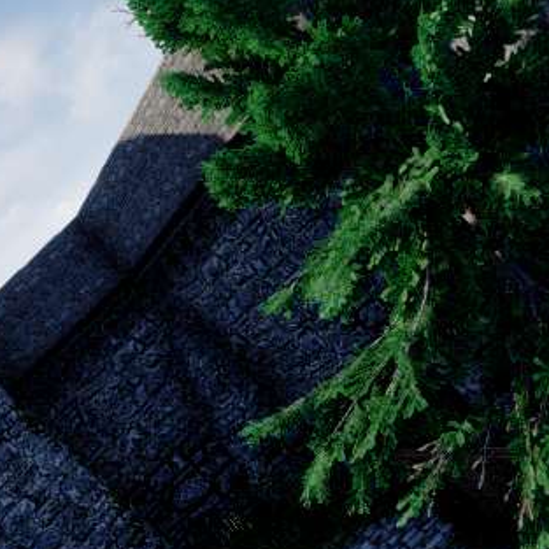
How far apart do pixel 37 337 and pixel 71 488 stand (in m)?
4.71

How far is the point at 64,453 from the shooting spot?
54.3 feet

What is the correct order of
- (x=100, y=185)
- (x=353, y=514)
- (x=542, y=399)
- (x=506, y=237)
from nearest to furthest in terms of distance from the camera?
(x=542, y=399)
(x=506, y=237)
(x=353, y=514)
(x=100, y=185)

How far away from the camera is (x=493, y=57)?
442cm

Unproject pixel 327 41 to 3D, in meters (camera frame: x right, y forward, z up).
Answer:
(0.43, 4.45, 1.94)

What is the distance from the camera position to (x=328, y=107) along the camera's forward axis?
5.11 metres

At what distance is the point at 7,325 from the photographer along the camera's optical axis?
1792 centimetres

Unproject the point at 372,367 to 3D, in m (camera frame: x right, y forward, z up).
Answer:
(0.83, 5.19, -0.76)

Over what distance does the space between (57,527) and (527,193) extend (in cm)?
1518

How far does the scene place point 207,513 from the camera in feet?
62.1

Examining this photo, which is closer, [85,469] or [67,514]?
[67,514]

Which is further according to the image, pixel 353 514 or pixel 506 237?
pixel 353 514

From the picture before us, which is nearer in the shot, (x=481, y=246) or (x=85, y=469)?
(x=481, y=246)

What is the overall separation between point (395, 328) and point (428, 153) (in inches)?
72.5

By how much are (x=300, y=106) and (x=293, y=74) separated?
0.46m

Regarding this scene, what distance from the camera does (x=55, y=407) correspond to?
18606mm

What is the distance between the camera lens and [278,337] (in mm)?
16547

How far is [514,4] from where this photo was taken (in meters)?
3.96

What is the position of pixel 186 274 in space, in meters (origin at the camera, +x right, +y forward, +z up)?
(-2.72, 17.15, 0.10)

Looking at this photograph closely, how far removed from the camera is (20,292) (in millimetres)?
17858

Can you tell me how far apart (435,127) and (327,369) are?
12061 mm

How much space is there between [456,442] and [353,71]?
326 centimetres

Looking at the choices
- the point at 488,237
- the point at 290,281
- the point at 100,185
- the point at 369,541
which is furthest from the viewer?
the point at 100,185
